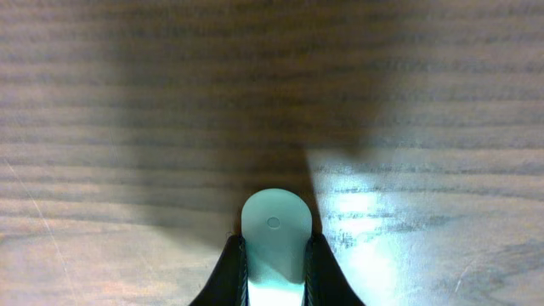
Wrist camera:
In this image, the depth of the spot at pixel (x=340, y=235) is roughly 3.7 inches.
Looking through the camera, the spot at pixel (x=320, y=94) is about 3.0 inches away.
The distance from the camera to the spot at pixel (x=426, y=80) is 2.9 inches.
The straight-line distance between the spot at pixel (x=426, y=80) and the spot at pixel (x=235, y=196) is 2.6 inches.
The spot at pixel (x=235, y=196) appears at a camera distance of 3.5 inches.
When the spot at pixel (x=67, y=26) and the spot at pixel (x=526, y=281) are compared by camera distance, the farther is the spot at pixel (x=526, y=281).
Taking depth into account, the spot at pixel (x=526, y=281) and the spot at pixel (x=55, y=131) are 6.6 inches apart.
